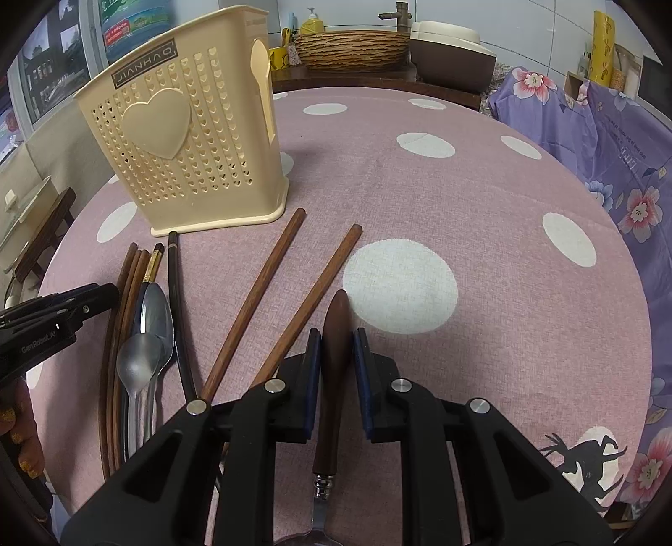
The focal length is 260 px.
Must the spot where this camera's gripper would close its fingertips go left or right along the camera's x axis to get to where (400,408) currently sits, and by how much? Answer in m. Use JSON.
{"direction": "right", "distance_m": 0.018}

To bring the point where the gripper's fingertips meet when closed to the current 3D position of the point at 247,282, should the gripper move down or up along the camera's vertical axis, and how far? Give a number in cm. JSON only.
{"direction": "up", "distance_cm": 2.9}

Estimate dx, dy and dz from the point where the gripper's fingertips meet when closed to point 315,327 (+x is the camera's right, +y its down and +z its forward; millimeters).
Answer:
(-13, -6, 7)

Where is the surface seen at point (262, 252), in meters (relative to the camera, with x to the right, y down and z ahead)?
(-0.051, -0.013, 0.172)

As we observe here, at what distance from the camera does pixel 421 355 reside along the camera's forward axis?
123 millimetres

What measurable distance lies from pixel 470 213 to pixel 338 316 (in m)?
0.14

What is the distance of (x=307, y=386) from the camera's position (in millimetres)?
77

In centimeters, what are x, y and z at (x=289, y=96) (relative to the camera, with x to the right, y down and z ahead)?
(-9.6, -35.3, 43.0)

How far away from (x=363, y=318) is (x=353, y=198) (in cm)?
10.5

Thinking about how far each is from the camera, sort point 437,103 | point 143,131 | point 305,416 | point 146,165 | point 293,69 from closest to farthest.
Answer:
point 305,416 → point 143,131 → point 146,165 → point 437,103 → point 293,69

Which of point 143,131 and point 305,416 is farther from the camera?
point 143,131

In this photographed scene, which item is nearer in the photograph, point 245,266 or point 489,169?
point 245,266

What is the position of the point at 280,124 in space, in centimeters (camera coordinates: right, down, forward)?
(-8.1, -21.3, 32.5)

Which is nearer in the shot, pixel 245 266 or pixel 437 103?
pixel 245 266

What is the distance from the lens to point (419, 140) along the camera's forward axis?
0.889ft

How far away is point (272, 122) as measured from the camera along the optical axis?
0.544 ft

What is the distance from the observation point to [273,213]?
7.47 inches

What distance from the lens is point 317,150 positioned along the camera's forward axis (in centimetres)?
26.1

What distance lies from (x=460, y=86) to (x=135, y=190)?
0.70m

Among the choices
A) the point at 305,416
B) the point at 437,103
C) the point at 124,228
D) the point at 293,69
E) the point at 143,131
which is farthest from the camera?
the point at 293,69

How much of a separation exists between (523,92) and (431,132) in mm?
467

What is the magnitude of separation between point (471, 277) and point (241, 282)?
5.83 inches

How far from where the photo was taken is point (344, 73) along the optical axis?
1.904 feet

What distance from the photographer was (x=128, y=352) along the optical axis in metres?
0.11

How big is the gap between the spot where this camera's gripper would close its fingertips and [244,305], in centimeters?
5.9

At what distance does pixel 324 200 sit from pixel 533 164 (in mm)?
291

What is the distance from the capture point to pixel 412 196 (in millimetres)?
202
